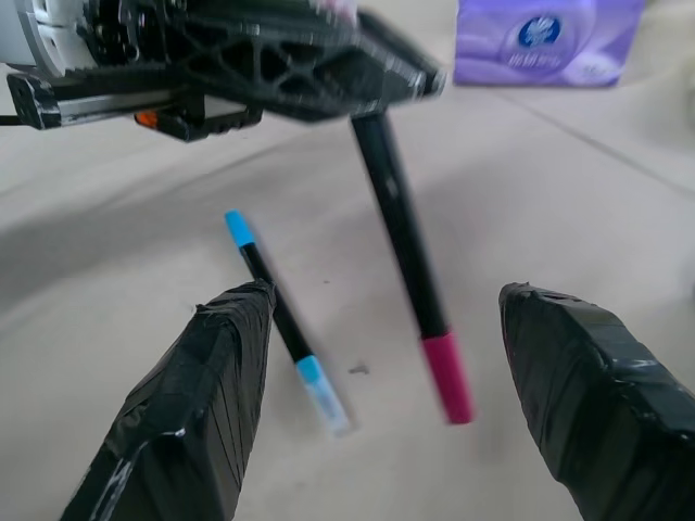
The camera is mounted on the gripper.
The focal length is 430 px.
**Question:** How far into the scene is the pen near (407,270), counting from the camera?
**Answer:** ~11.0 centimetres

**Question:** Estimate the camera's range to the surface at (173,221).
**Answer:** ~26.8 centimetres

**Question:** Say which is more distant from the camera: the surface at (645,356) or the surface at (340,350).
**Answer:** The surface at (340,350)

**Question:** depth of the surface at (367,456)
**Answer:** ~16.3 centimetres

